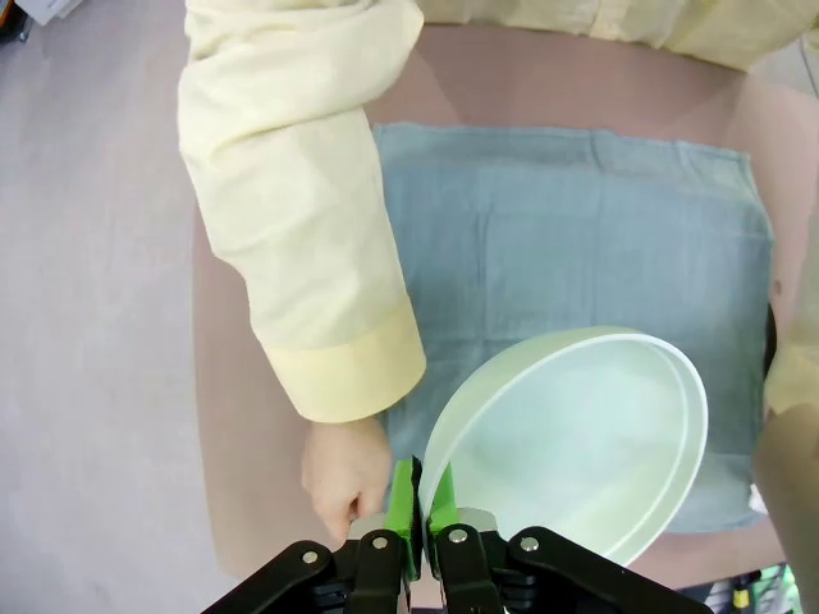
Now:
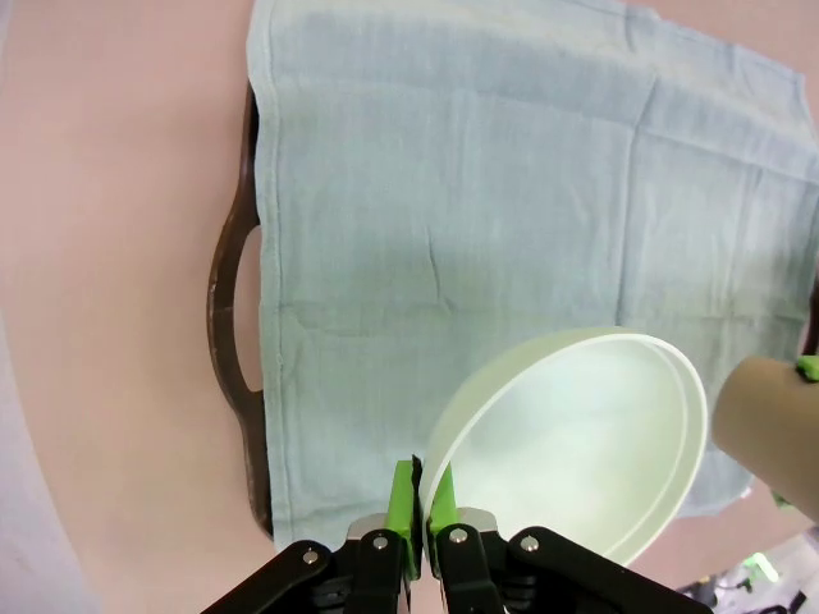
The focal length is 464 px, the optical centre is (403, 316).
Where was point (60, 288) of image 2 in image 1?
[230, 309]
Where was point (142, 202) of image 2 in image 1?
hidden
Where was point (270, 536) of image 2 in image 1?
hidden
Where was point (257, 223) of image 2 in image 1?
hidden
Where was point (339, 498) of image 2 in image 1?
[392, 445]
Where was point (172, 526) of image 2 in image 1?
[280, 469]
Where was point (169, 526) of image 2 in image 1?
[278, 469]
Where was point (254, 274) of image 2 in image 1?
hidden
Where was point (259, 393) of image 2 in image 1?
hidden
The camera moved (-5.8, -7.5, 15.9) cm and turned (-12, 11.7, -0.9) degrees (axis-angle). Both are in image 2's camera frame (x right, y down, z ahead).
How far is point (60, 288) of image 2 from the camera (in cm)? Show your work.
Match in image 1: (230, 309)
Lens distortion: too large to triangulate
Depth ≈ 19.1 cm
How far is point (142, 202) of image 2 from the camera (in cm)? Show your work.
Match in image 1: hidden, so can't triangulate
Depth ≈ 19.0 cm
